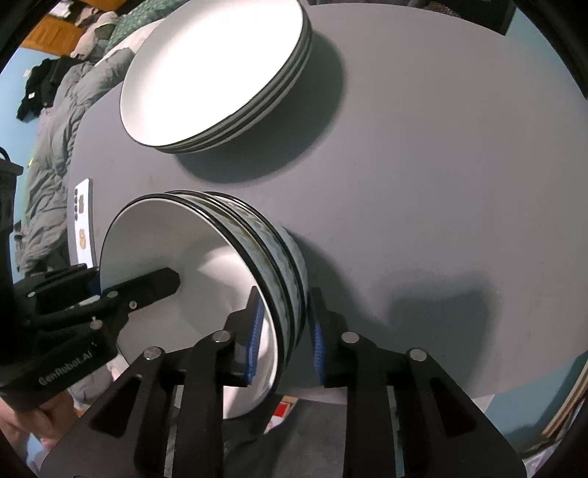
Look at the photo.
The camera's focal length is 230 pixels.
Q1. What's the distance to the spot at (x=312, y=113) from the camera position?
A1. Approx. 13.6cm

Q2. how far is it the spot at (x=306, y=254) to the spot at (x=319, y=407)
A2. Approx. 14.4cm

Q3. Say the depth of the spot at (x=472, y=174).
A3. Approx. 10.7cm

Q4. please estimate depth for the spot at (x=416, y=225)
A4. Approx. 12.5cm

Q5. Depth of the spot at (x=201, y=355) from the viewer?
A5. Approx. 6.4cm

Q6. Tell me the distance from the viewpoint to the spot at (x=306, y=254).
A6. Approx. 14.8cm

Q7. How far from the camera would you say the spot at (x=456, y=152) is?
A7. Approx. 11.0cm

